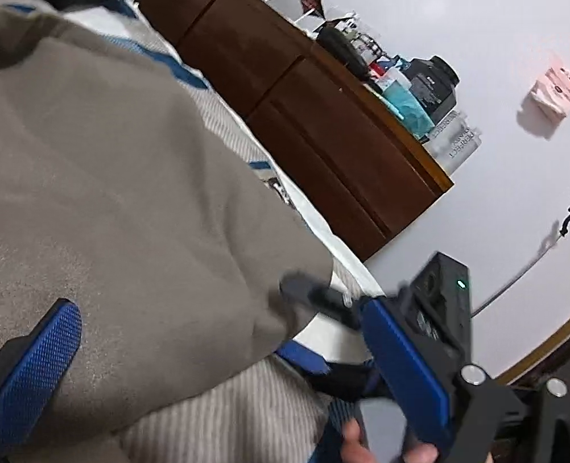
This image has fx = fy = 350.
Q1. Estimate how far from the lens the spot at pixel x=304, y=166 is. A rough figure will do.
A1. I'd say 81 cm.

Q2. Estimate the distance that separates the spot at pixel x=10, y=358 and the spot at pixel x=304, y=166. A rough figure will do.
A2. Somewhere around 78 cm.

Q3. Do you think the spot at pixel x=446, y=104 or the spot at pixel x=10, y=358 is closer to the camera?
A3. The spot at pixel x=10, y=358 is nearer the lens.

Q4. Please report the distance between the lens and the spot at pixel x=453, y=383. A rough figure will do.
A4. The spot at pixel x=453, y=383 sits about 8 cm away.

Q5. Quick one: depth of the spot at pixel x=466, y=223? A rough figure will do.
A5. 102 cm.

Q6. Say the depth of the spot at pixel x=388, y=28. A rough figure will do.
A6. Looks like 102 cm.

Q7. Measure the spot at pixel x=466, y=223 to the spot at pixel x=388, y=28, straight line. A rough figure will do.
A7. My estimate is 69 cm.

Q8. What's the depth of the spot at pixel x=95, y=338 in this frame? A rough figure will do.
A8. Maybe 12 cm.

